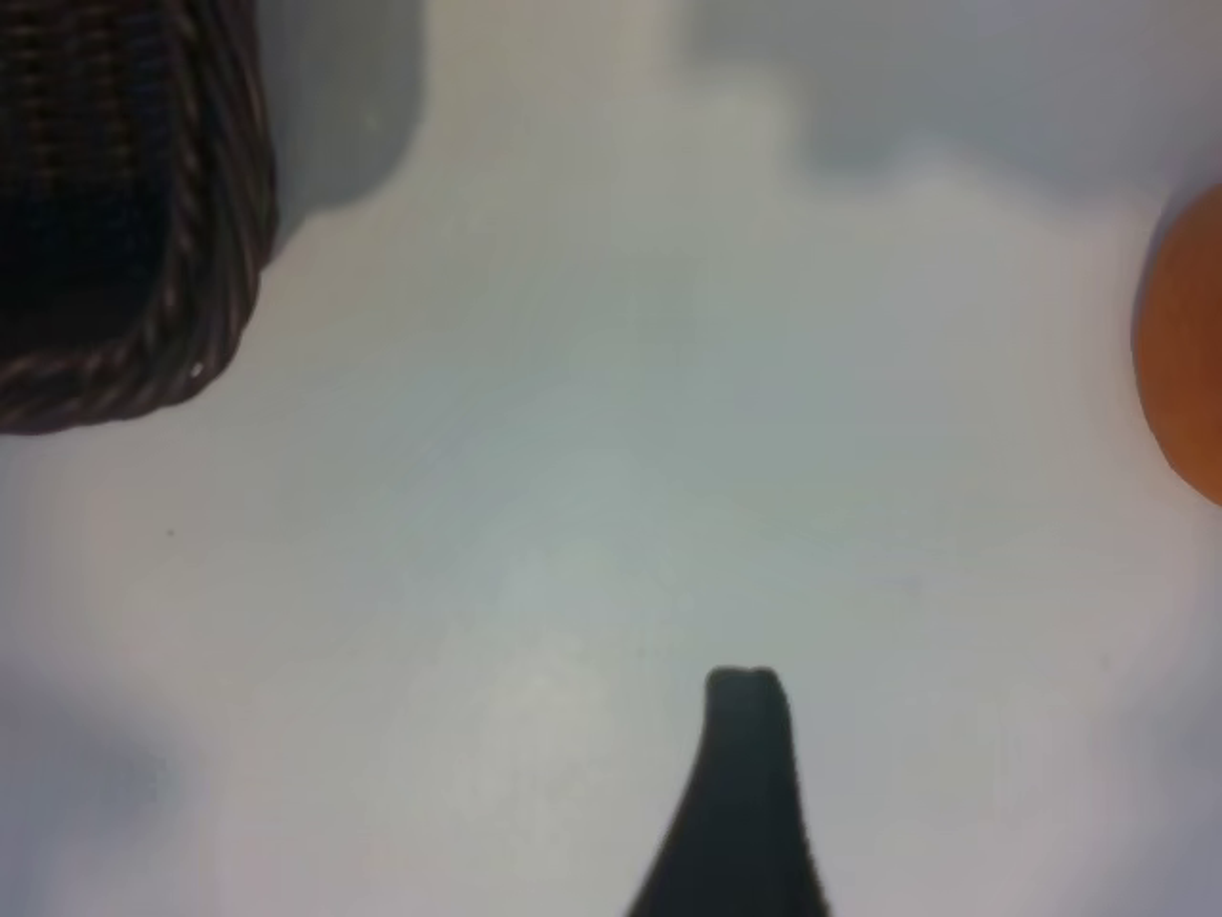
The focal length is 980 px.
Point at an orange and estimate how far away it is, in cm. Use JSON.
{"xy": [1188, 363], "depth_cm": 21.0}
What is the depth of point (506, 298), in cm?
23.0
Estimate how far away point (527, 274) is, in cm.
22.9
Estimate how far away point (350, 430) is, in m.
0.234
